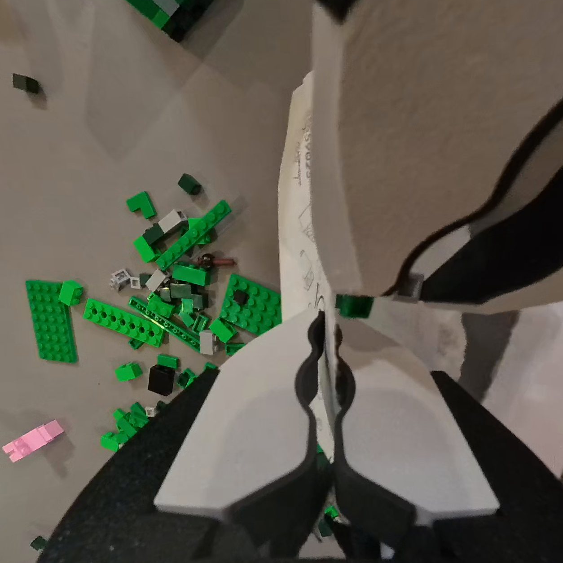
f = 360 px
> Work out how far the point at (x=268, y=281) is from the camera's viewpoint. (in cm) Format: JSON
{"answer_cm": 24.6}
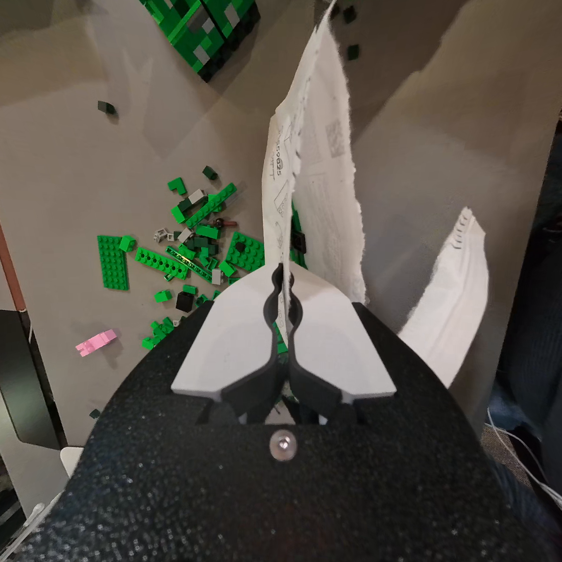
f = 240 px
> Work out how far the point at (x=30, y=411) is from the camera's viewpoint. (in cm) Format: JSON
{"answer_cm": 39.2}
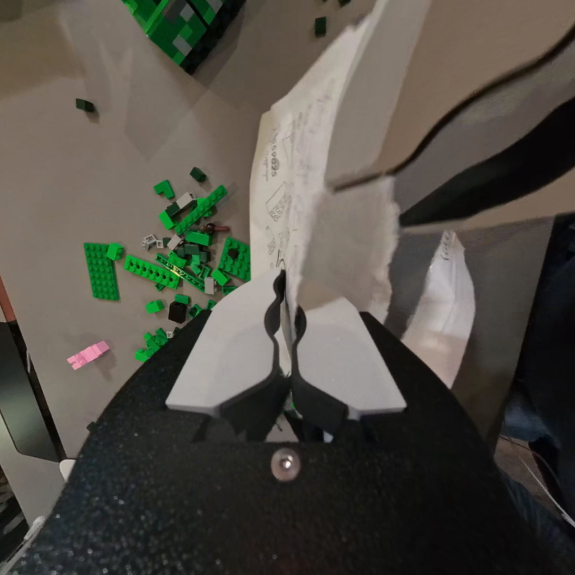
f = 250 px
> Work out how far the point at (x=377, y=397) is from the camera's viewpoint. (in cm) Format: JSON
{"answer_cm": 6.6}
